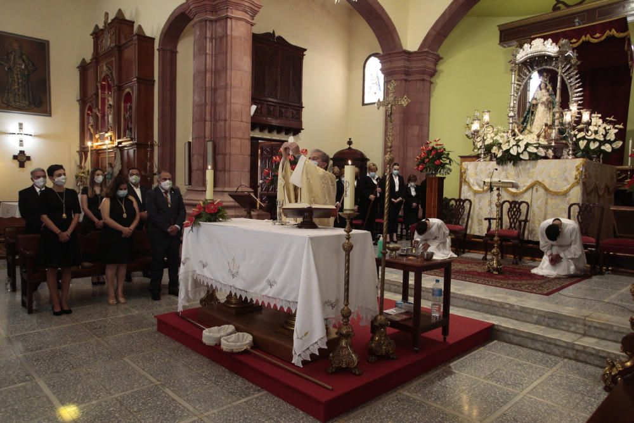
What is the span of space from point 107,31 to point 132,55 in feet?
6.10

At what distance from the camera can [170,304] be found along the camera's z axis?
568cm

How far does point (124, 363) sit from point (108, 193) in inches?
104

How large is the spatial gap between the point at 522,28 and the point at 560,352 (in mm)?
8803

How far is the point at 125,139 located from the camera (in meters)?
12.0

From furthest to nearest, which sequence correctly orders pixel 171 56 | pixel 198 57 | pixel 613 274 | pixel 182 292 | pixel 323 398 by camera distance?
pixel 171 56, pixel 198 57, pixel 613 274, pixel 182 292, pixel 323 398

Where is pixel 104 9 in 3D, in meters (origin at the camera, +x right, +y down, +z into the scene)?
(-6.60, -6.27, 13.90)

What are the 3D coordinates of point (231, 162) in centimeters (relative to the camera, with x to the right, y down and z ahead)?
(-159, -91, 831)

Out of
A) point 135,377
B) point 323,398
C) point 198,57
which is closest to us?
point 323,398

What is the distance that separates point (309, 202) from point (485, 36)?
388 inches

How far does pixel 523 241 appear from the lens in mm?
8094

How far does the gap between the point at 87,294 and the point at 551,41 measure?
9.85 metres

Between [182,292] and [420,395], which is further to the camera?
[182,292]

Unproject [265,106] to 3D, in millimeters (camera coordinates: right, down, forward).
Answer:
(-1328, -2739, 11664)

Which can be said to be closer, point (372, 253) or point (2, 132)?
point (372, 253)

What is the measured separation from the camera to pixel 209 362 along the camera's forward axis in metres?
3.90

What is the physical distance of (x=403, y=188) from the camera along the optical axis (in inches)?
373

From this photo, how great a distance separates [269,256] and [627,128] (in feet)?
31.7

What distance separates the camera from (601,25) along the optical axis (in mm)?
9594

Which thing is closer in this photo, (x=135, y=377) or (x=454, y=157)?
(x=135, y=377)

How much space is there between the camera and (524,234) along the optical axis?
789cm

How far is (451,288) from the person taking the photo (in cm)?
571

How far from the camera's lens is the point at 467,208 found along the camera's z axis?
870cm
